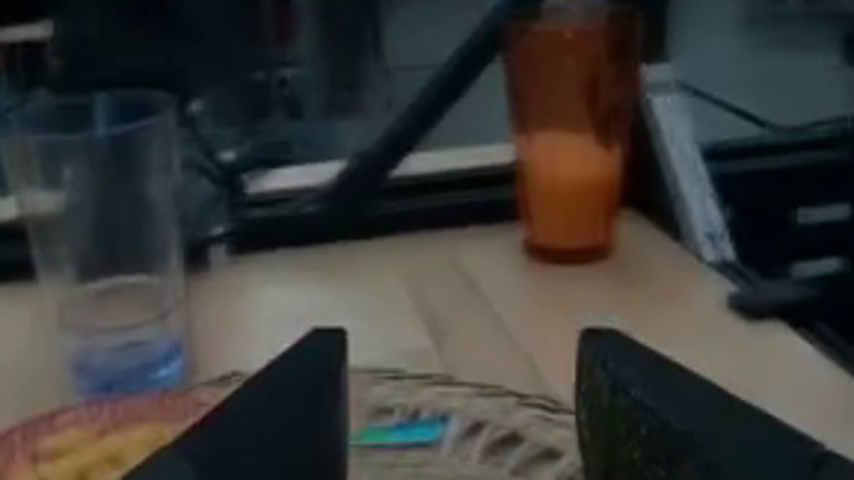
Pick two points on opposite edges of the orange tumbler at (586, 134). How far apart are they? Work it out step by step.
True size ≈ 7.3 cm
Edge pixels: (514, 134), (630, 134)
Size in the image = 630 − 514 = 116 px
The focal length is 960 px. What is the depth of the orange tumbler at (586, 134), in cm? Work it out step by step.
Depth = focal length × true size ÷ size in the image = 960 × 7.3 ÷ 116 = 60.4 cm
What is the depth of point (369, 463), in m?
0.426
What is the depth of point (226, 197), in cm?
70.3
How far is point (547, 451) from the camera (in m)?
0.425
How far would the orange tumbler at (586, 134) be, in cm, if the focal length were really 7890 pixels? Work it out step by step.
Depth = focal length × true size ÷ size in the image = 7890 × 7.3 ÷ 116 = 496.5 cm
